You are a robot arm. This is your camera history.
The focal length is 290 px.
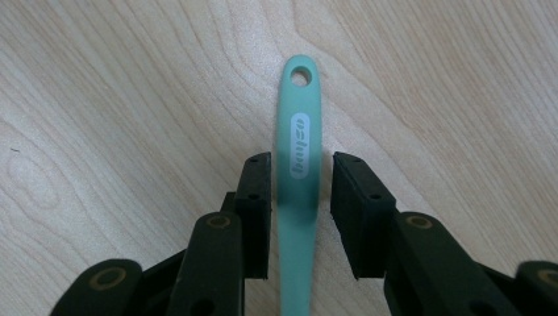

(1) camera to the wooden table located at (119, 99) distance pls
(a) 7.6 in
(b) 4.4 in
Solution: (b) 4.4 in
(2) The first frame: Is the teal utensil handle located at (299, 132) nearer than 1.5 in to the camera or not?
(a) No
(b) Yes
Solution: (a) No
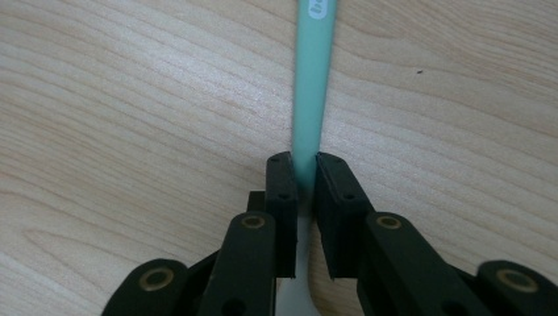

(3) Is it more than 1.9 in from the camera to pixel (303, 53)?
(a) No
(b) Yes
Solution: (b) Yes
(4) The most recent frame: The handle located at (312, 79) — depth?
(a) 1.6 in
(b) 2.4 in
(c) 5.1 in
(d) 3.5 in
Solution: (d) 3.5 in
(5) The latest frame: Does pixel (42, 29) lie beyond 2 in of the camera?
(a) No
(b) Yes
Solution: (b) Yes
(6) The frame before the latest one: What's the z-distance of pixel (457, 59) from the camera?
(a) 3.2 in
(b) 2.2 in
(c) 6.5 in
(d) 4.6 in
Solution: (d) 4.6 in
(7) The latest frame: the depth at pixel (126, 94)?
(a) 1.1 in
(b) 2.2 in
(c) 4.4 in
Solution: (c) 4.4 in
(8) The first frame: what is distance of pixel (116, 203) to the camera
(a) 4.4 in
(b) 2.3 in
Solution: (a) 4.4 in
